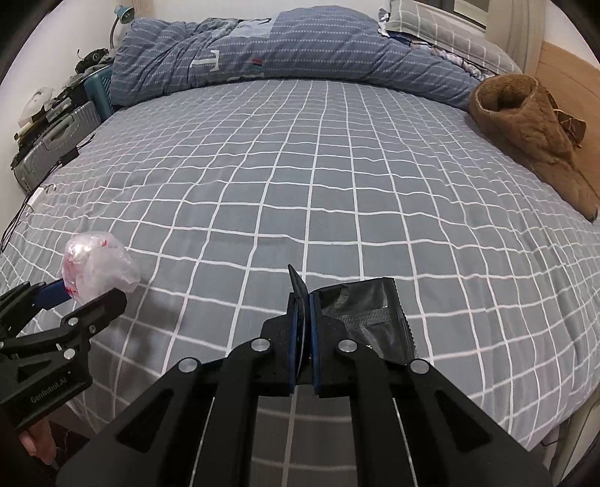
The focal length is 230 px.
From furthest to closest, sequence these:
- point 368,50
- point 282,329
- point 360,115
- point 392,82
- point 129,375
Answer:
point 392,82, point 368,50, point 360,115, point 129,375, point 282,329

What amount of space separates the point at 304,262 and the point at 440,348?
13.3cm

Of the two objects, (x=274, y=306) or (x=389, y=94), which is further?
(x=389, y=94)

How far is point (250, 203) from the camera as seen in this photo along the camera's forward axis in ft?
0.781

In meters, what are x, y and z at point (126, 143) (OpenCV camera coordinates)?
(-0.425, -0.240, 0.389)

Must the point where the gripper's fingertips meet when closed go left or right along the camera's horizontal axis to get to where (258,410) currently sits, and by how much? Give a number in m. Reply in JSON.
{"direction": "left", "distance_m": 0.031}

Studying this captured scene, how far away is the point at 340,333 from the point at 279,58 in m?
0.804

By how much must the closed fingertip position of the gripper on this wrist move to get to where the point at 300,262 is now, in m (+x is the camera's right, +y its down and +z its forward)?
(-0.005, -0.022, 0.066)

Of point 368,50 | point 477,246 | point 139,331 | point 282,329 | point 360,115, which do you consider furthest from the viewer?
point 368,50

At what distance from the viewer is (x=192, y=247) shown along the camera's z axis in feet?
0.674

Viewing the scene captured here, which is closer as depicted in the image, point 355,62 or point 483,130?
point 483,130

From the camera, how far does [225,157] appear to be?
30.4cm

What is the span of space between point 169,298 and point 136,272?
84 mm

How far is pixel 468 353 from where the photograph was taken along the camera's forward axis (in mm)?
135

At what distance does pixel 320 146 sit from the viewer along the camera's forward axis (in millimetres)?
321

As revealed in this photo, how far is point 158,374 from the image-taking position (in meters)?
0.127

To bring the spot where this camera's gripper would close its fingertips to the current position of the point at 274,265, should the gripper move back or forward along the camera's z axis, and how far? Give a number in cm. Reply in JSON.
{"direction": "forward", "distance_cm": 6.4}

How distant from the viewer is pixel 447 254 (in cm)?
19.8

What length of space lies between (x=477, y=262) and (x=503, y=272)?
0.136 feet

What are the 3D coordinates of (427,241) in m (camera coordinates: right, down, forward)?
(0.121, -0.003, 0.207)

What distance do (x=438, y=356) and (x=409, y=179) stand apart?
8.53 inches

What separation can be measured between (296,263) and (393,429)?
0.528ft

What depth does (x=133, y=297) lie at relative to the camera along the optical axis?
0.555 feet

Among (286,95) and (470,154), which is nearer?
(470,154)

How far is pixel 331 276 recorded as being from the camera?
0.186m

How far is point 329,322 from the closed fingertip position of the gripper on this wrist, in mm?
42

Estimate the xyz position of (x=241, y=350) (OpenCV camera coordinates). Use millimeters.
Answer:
(-21, 36, 70)
